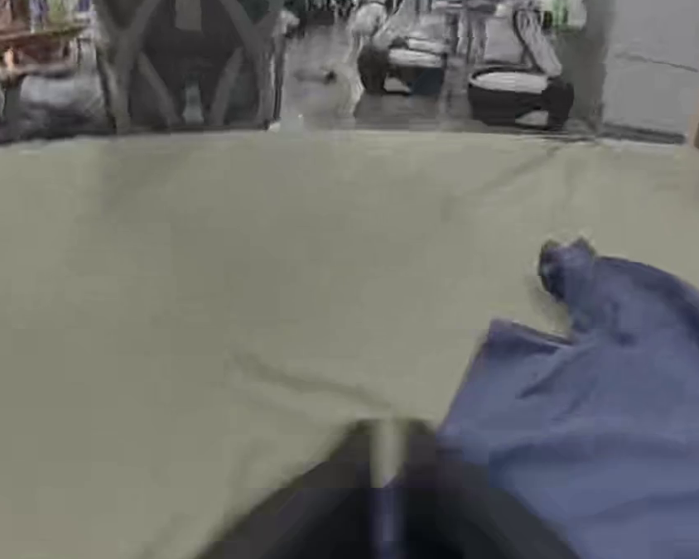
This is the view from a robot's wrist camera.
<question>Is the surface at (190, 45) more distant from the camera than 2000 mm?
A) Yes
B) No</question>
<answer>B</answer>
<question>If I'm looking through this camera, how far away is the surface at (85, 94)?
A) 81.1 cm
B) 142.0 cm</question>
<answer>B</answer>
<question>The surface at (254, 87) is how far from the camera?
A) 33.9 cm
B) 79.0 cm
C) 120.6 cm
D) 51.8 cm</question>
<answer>C</answer>
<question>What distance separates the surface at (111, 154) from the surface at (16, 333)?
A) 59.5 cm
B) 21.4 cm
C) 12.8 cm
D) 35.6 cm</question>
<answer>A</answer>
